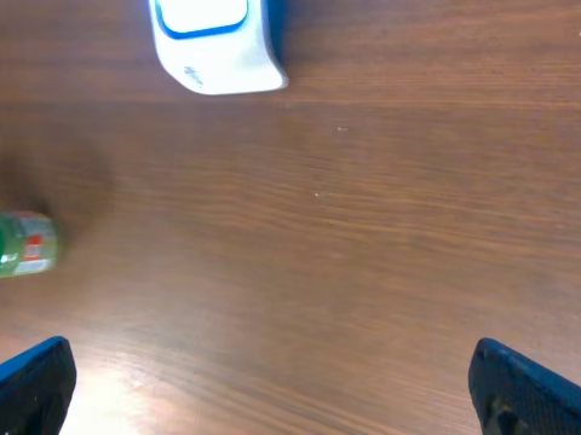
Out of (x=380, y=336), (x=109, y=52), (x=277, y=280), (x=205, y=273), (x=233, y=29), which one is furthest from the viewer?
(x=109, y=52)

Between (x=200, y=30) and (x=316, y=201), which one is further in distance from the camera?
(x=316, y=201)

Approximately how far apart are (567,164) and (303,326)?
0.218 metres

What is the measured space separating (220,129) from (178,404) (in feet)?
0.850

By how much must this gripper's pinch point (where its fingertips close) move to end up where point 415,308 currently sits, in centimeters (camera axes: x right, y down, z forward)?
(9.7, 3.3, 19.9)

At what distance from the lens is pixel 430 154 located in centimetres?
29.1

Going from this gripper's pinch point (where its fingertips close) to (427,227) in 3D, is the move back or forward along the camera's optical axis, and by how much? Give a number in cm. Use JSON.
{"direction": "forward", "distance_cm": 19.6}

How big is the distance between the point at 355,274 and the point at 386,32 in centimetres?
18.7

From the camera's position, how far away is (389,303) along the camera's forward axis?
0.985 feet

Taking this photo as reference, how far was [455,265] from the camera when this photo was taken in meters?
0.285

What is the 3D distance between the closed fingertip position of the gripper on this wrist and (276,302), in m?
0.239

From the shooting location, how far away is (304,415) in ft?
1.056

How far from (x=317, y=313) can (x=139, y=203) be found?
0.203 metres

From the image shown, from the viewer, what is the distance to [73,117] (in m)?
0.411

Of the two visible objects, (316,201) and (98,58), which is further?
(98,58)

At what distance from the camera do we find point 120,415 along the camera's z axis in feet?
1.273

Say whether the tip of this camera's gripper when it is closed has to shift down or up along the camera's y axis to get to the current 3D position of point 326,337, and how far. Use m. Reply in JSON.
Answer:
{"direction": "down", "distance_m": 0.062}

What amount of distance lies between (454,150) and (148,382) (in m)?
0.343

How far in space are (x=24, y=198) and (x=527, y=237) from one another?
497 mm

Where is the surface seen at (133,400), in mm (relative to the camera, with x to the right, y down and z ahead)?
(-156, 183, 382)

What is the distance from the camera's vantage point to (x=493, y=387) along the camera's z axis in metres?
0.088

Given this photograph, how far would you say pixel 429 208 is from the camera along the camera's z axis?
0.291m

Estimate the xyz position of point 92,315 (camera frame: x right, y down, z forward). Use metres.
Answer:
(-0.209, 0.104, 0.401)

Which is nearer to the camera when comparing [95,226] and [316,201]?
[316,201]

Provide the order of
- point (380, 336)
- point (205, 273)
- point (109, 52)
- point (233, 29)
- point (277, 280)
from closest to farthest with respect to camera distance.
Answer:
1. point (233, 29)
2. point (380, 336)
3. point (277, 280)
4. point (205, 273)
5. point (109, 52)

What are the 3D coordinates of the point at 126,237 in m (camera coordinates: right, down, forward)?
(-0.165, 0.020, 0.386)

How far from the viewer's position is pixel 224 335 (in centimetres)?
34.7
